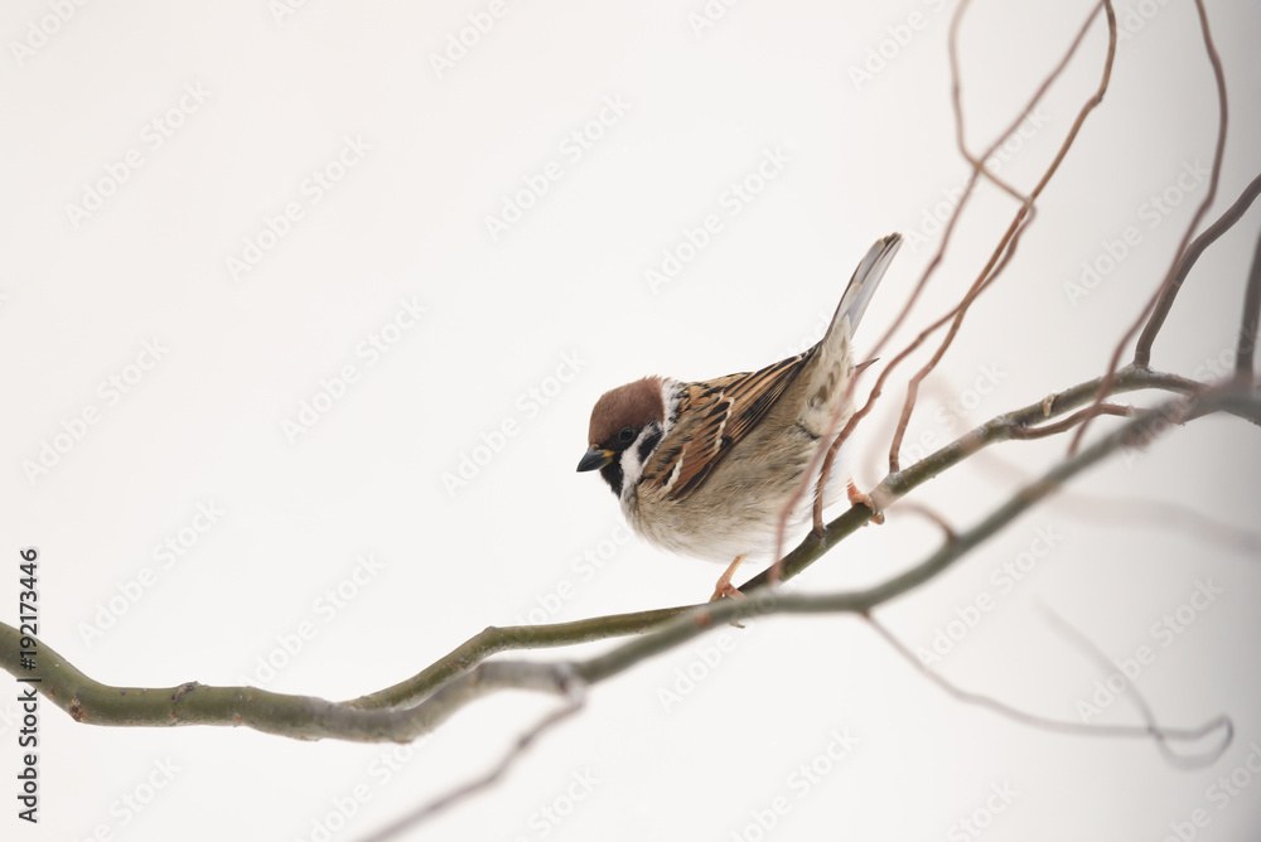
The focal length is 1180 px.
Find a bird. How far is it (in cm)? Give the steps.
Position in the image: (732, 440)
Edge pixels: (631, 523), (900, 243)
Size in the image = sqrt((900 - 631)**2 + (523 - 243)**2) = 388 px
Real size ~ 11.5 cm
Depth = focal length * real size / size in the image = 1180 * 11.5 / 388 = 35.0 cm
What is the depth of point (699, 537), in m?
0.346
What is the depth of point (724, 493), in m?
0.343
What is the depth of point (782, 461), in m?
0.341
